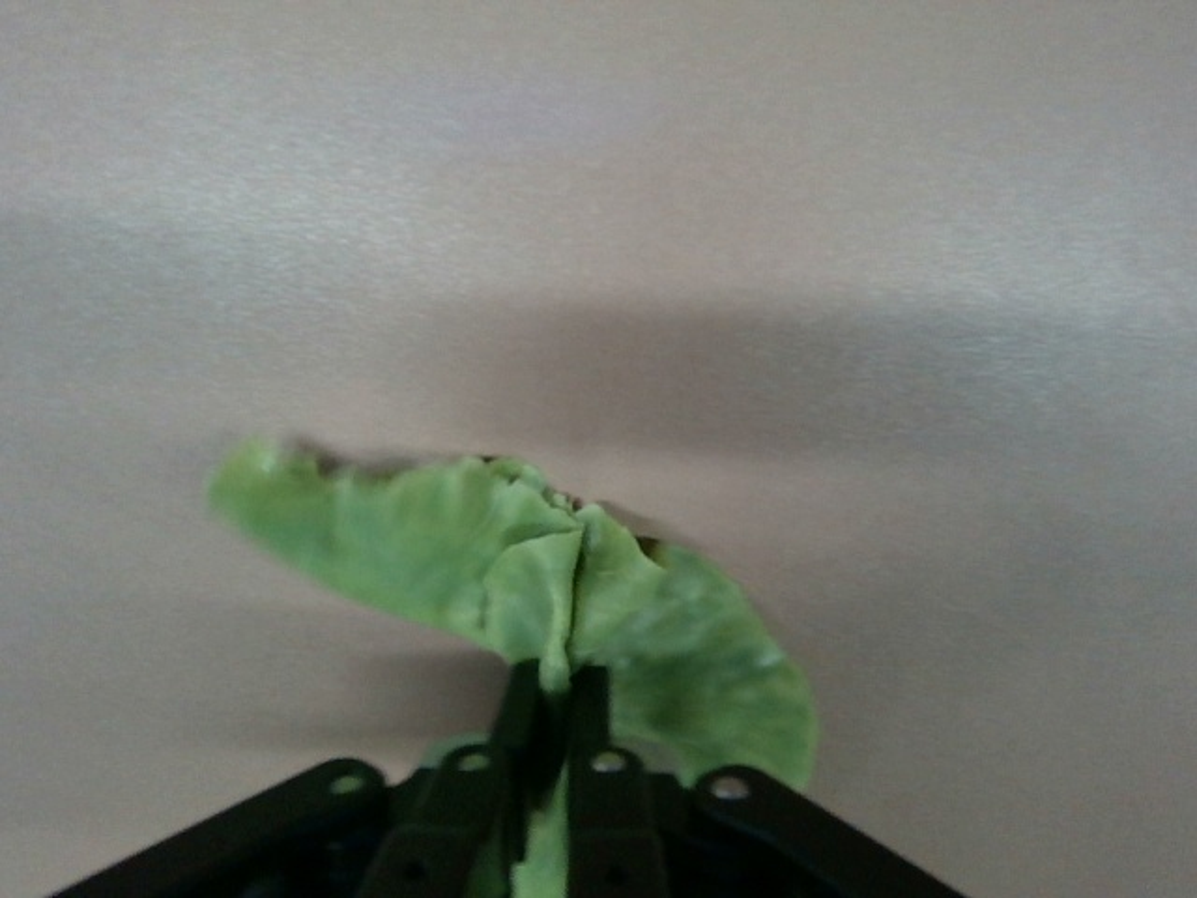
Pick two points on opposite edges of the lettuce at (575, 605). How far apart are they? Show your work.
True size ≈ 13.1 cm
Edge pixels: (291, 449), (814, 736)
Size in the image = sqrt((814 - 291)^2 + (736 - 449)^2) = 597 px
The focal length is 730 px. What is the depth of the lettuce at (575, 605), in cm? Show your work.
Depth = focal length * true size / size in the image = 730 * 13.1 / 597 = 16.0 cm
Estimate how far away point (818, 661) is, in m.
0.165
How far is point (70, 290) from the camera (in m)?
0.143
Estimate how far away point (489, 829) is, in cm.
9.8
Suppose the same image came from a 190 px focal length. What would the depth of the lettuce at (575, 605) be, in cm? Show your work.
Depth = focal length * true size / size in the image = 190 * 13.1 / 597 = 4.2 cm
